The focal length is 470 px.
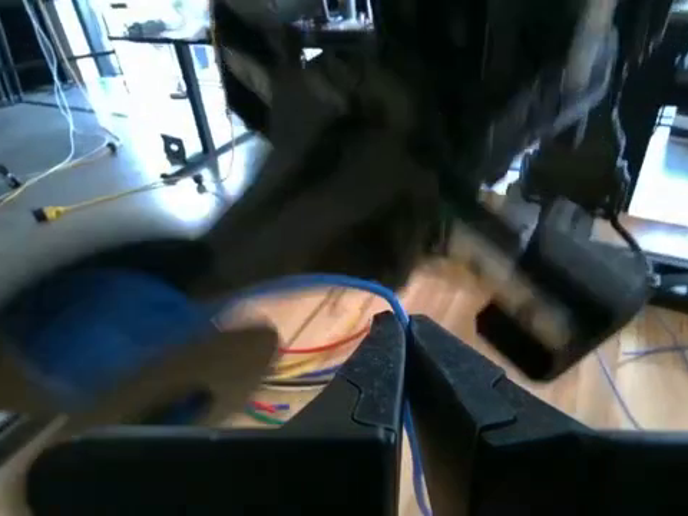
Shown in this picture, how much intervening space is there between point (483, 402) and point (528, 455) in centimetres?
2.1

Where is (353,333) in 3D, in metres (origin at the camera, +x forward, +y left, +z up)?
(0.467, -0.009, -0.076)

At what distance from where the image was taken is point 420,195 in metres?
0.152

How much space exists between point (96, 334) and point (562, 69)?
0.150 meters

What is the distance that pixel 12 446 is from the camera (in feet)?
1.257

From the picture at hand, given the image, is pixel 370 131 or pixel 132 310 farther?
pixel 370 131

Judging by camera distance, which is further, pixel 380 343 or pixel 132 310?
pixel 132 310

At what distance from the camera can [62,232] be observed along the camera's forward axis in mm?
2397

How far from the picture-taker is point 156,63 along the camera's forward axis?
3.838 m

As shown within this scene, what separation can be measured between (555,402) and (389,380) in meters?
0.371

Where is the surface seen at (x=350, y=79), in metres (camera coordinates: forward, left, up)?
(0.162, -0.002, 0.062)

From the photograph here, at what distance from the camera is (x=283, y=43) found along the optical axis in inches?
7.31

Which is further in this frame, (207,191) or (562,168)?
(207,191)

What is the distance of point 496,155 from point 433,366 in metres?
0.106

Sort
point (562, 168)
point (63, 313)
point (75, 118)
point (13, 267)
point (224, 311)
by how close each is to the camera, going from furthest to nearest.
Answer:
point (75, 118), point (13, 267), point (562, 168), point (224, 311), point (63, 313)

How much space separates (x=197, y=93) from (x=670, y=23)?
8.754 feet

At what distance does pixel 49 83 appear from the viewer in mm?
3905

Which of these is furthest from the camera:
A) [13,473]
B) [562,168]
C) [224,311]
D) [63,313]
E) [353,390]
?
[562,168]

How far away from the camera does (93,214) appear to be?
2.557 m

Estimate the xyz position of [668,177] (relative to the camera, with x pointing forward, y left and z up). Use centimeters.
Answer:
(223.9, -159.8, 39.9)

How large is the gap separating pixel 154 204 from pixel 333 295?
7.687 feet

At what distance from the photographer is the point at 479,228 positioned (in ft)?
0.508

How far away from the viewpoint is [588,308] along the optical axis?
0.139m
